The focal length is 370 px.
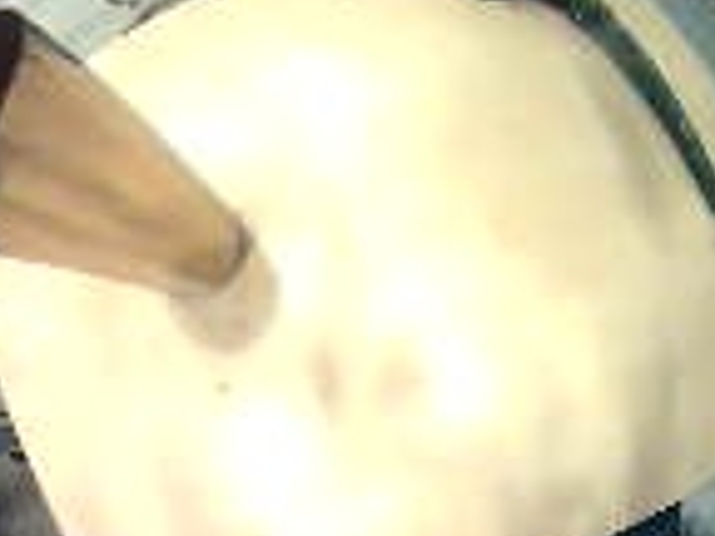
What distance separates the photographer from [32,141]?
4.20 inches

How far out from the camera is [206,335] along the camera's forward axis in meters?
0.344

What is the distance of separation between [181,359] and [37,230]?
0.238 metres

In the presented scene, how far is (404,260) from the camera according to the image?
0.367m

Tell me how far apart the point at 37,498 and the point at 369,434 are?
1.514m

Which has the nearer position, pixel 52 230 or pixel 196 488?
pixel 52 230

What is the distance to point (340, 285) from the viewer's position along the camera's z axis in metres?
0.360

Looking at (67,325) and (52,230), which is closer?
(52,230)

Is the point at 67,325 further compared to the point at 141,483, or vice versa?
the point at 67,325

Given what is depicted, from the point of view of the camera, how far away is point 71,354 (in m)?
0.332

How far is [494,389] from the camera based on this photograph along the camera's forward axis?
1.141 feet

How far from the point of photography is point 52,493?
0.289m

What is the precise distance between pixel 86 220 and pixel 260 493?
0.981 ft

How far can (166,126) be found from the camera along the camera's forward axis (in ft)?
1.285

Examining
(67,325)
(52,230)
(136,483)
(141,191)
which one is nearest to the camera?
(52,230)

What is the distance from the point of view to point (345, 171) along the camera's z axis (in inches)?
15.10

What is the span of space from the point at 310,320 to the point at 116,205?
8.50 inches

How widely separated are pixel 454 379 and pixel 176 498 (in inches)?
12.28

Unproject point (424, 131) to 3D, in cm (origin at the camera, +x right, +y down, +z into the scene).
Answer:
(6.9, -13.7, 39.7)

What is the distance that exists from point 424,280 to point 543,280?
0.390ft

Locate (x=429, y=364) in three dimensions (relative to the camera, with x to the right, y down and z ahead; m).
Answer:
(0.068, 0.084, 0.349)

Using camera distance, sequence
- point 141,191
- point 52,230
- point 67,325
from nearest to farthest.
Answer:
point 52,230
point 141,191
point 67,325

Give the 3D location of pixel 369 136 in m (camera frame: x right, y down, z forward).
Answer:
(0.016, -0.129, 0.393)
